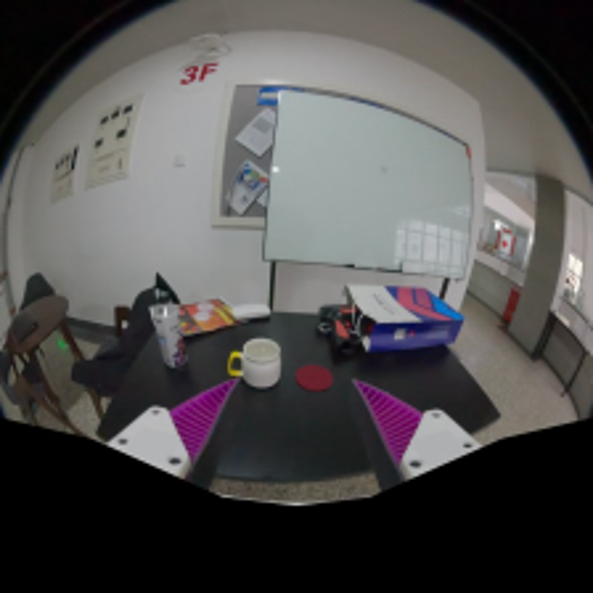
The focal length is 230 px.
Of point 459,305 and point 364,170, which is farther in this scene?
point 459,305

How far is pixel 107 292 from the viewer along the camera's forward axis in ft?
4.812

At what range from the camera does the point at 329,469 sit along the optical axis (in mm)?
314

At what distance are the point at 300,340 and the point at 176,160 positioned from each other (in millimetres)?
1382

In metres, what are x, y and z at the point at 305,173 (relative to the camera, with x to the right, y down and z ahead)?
(0.040, -0.553, 0.946)

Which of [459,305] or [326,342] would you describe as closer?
[326,342]

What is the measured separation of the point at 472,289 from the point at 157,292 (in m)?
5.469

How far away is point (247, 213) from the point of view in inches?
53.34

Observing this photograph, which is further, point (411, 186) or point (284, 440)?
point (411, 186)

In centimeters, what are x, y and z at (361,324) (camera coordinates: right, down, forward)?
(21.1, 9.4, 73.8)

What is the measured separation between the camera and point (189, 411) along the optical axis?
0.103 metres

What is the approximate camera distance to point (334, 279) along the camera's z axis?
1.552m

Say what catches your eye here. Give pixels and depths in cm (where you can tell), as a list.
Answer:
- dark table (292, 424): 40.8 cm
- white mug (263, 361): 45.6 cm
- round red coaster (319, 379): 53.3 cm
- clear cup (168, 332)
- whiteboard (371, 181): 97.1 cm

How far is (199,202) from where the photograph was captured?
1.311 metres

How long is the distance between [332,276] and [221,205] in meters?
0.865

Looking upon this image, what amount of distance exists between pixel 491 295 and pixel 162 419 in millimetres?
5191

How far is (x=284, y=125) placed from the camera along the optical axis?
863mm

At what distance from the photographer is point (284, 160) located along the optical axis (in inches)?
36.21
